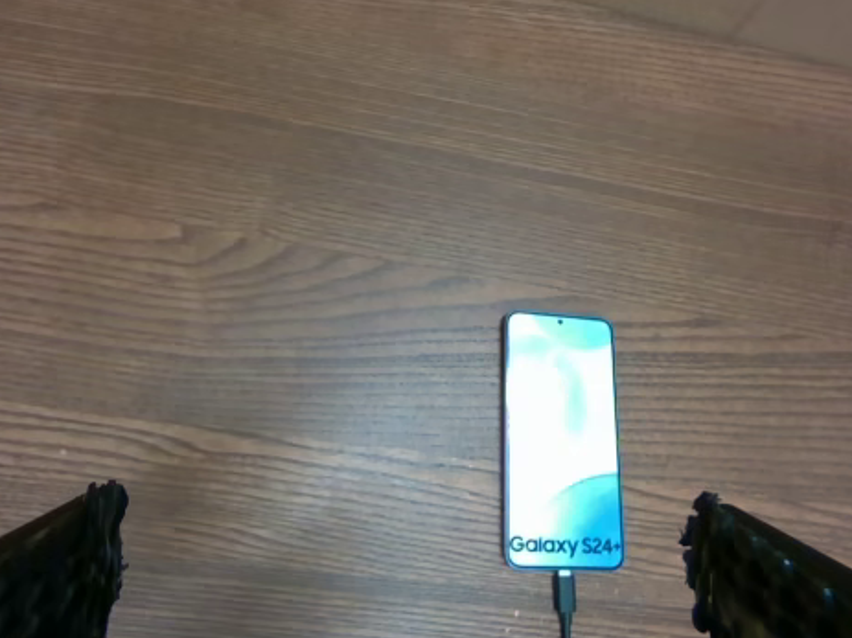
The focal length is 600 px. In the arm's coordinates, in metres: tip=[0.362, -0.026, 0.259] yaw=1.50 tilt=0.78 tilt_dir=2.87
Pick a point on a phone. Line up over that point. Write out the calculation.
Phone: at (564, 489)
Spot straight below the gripper: (319, 509)
Error right in the picture ≈ 0.146 m
Error up in the picture ≈ 0.012 m
Picture right, in the arm's axes = (cos(yaw), sin(yaw)) = (cos(1.50), sin(1.50)) = (0.071, 0.997)
Picture up, in the arm's axes = (-sin(yaw), cos(yaw)) = (-0.997, 0.071)
Move = error right × picture right + error up × picture up = 0.146 × (0.071, 0.997) + 0.012 × (-0.997, 0.071) = (-0.002, 0.146) m
Goal = tip + move = (0.362, -0.026) + (-0.002, 0.146) = (0.360, 0.120) m
Length of the move = √((-0.002)² + 0.146²) = 0.146 m
Already lined up (within 0.02 m)? 0.146 ≥ 0.02, so no
